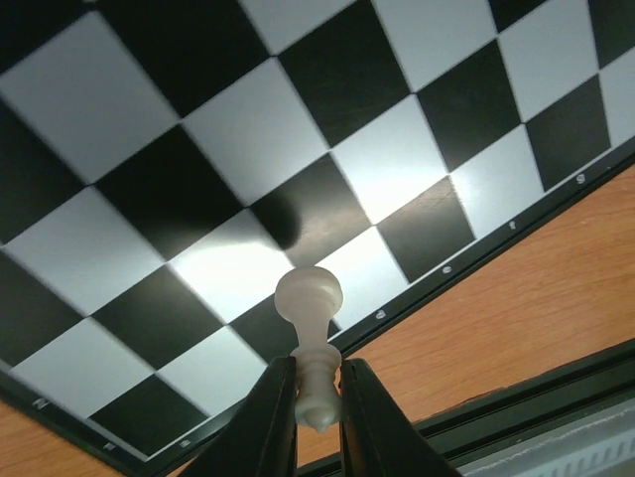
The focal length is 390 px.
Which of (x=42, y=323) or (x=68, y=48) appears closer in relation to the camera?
(x=68, y=48)

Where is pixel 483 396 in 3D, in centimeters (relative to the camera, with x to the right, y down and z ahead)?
(9.6, 8.9, 21.9)

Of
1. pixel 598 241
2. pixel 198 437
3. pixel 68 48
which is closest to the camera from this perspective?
pixel 68 48

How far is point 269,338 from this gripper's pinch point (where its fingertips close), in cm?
5.3

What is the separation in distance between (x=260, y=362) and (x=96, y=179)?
8.5cm

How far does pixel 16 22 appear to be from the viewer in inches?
3.55

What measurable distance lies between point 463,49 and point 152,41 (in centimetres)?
9.0

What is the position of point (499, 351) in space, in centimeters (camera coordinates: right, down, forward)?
(9.9, 6.0, 20.6)

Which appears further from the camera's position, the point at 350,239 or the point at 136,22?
the point at 350,239

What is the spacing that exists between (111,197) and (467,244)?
12.4 centimetres

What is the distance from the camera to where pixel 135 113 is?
104 mm

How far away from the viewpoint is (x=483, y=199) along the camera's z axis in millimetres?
143

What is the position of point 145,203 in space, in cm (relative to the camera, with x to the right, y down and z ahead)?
(-5.0, -1.1, 11.4)

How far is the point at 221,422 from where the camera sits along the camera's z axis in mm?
157

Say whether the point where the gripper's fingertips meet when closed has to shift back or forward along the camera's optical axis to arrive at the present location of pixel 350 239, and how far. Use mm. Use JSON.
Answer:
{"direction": "forward", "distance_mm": 41}

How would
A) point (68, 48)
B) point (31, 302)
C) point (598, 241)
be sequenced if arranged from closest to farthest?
point (68, 48), point (31, 302), point (598, 241)

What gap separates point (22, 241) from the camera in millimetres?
110

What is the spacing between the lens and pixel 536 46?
0.124 m

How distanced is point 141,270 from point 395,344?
12.0 centimetres

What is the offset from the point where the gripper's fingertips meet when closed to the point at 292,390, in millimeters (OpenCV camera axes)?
(-6, -5, -19)

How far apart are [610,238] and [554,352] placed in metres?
0.070

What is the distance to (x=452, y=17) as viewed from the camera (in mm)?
113

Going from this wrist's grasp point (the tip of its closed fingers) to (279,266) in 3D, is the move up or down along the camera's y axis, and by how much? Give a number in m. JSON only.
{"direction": "up", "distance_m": 0.026}

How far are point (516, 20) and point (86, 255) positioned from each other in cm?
15.0

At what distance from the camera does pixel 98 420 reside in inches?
5.60

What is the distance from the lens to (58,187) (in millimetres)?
107

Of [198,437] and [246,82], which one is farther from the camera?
[198,437]
